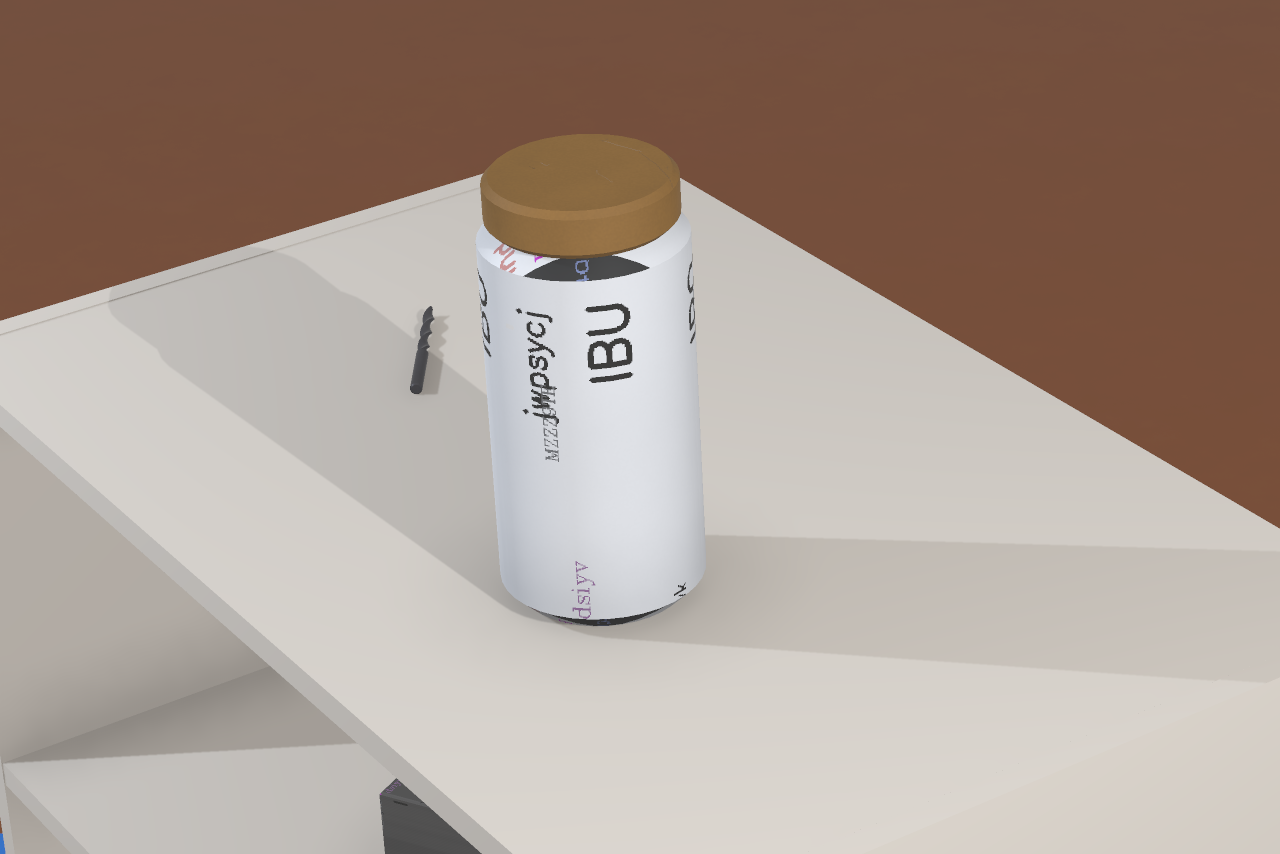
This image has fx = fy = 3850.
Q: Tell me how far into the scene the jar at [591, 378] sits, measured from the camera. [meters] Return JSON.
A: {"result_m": 1.11}
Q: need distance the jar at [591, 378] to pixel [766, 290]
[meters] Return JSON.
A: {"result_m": 0.25}
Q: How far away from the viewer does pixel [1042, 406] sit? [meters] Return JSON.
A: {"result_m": 1.27}
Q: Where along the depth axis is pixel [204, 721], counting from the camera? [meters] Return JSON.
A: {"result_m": 1.44}
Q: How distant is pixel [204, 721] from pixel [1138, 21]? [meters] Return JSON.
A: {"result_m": 3.14}
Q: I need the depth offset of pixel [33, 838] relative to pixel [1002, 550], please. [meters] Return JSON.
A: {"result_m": 0.26}
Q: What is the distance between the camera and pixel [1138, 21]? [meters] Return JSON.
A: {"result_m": 4.43}
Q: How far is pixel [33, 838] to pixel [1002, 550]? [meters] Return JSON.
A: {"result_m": 0.44}
